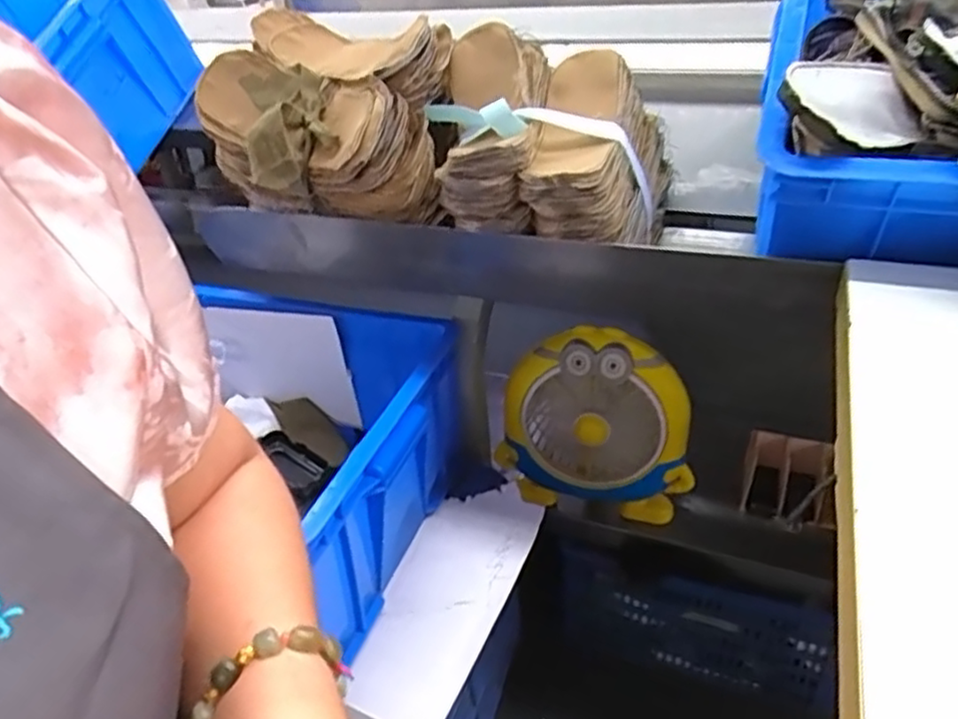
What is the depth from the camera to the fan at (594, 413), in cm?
92.7
